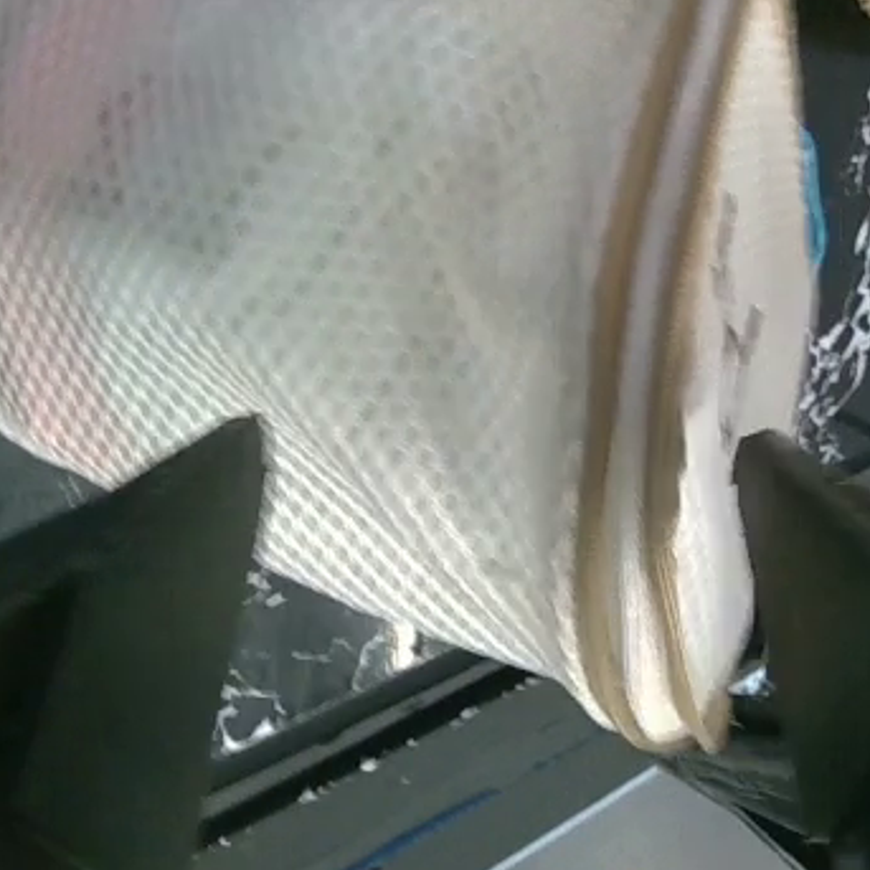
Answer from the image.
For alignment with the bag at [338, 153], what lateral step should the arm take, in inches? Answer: 1 in left.
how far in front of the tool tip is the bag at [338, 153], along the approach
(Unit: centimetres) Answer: 4 cm.
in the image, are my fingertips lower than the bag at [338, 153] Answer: Yes.
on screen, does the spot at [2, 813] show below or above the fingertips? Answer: Below.
